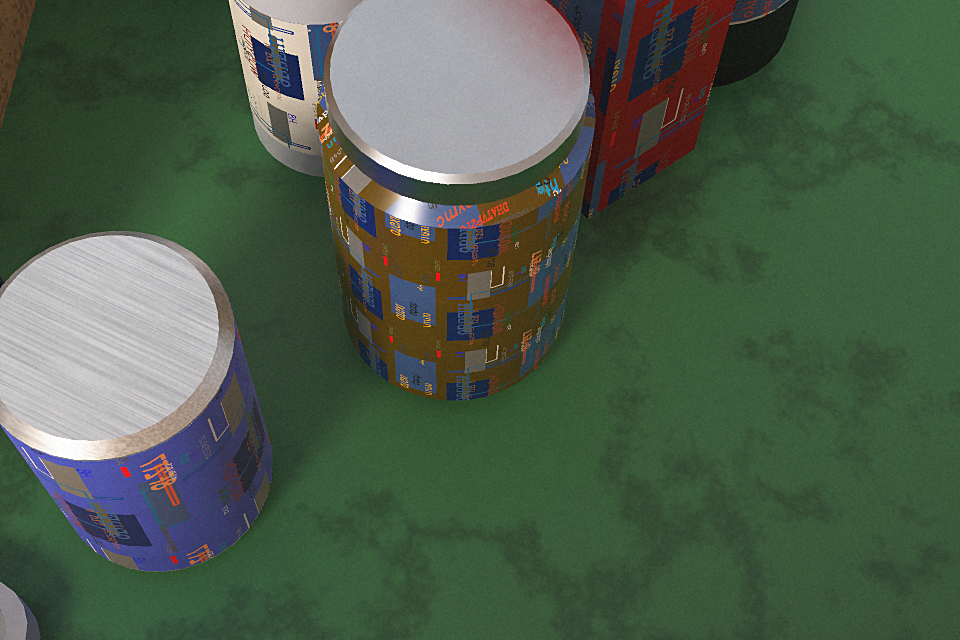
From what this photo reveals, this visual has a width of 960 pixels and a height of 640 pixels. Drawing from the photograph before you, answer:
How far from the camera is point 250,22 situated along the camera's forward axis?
1.579ft

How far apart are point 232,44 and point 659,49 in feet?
0.657

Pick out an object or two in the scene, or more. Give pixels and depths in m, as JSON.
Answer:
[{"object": "can", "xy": [134, 398], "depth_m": 0.386}]

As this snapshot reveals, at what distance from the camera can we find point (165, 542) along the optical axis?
44.6cm

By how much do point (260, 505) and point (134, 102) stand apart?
18.9 cm

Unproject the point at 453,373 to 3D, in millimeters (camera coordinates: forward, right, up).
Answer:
(482, -9, -19)

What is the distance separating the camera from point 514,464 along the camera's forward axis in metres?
0.497

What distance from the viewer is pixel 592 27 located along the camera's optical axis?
458mm

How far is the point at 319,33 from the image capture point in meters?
0.474

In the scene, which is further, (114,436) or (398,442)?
(398,442)

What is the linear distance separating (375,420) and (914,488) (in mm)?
196

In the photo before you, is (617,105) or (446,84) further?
(617,105)

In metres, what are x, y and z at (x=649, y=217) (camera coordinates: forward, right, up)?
(0.547, 0.067, 0.041)

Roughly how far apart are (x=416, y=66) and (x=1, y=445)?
0.712 feet

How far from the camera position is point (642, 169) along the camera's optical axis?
543mm

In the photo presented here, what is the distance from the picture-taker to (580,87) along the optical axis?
0.396 m

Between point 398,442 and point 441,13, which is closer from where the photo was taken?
point 441,13

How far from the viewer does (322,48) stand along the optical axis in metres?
0.481
